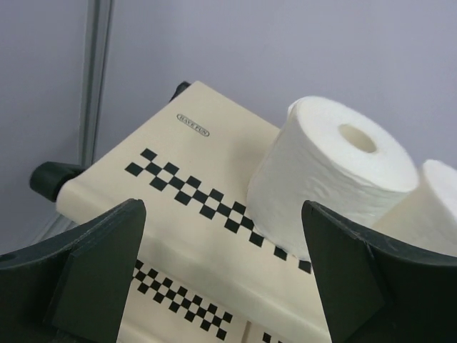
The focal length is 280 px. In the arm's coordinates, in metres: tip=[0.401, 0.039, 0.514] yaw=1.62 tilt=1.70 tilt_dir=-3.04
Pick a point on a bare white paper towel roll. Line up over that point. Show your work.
Bare white paper towel roll: at (332, 157)
Going straight down, the gripper lands at: (178, 279)
Error right in the picture ≈ 0.069 m
Error up in the picture ≈ 0.047 m
Picture right, in the arm's axes = (cos(yaw), sin(yaw)) = (cos(1.62), sin(1.62)) = (-0.049, 0.999)
Picture up, in the arm's axes = (-sin(yaw), cos(yaw)) = (-0.999, -0.049)
Move = error right × picture right + error up × picture up = 0.069 × (-0.049, 0.999) + 0.047 × (-0.999, -0.049) = (-0.050, 0.067) m
Goal = tip + move = (0.401, 0.039) + (-0.050, 0.067) = (0.351, 0.106) m
Distance to move = √((-0.050)² + 0.067²) = 0.084 m
Lined up to begin with (within 0.02 m)? 0.084 ≥ 0.02, so no
